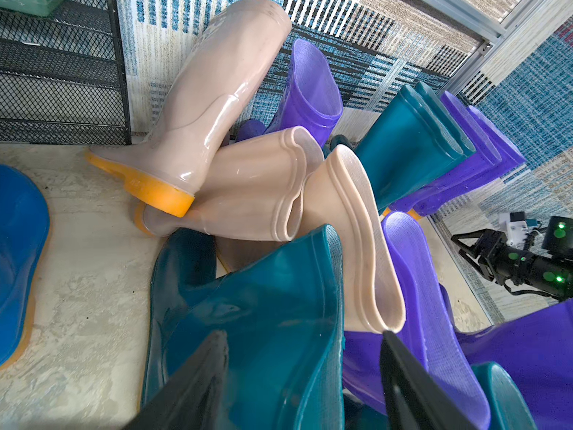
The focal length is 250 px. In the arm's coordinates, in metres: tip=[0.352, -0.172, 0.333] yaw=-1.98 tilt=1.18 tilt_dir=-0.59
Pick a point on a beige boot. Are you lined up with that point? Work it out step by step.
Beige boot: at (247, 205)
Going straight down, the gripper lands at: (206, 393)
Offset right in the picture ≈ -0.014 m (measured parallel to the ground, though from here the point appears right of the landing spot)
Offset up in the picture ≈ 0.151 m
Picture right, in the arm's axes = (cos(yaw), sin(yaw)) = (cos(-1.98), sin(-1.98)) = (-0.398, -0.917)
Picture up, in the arm's axes = (-sin(yaw), cos(yaw)) = (0.917, -0.398)
Move = offset right * picture right + offset up * picture up = -0.014 * (-0.398, -0.917) + 0.151 * (0.917, -0.398) = (0.144, -0.047) m
Goal = tip + move = (0.352, -0.172) + (0.144, -0.047) = (0.496, -0.219) m
Distance to move = sqrt(0.144^2 + (-0.047)^2) = 0.151 m
Lined up (within 0.02 m)? 0.151 >= 0.02, so no
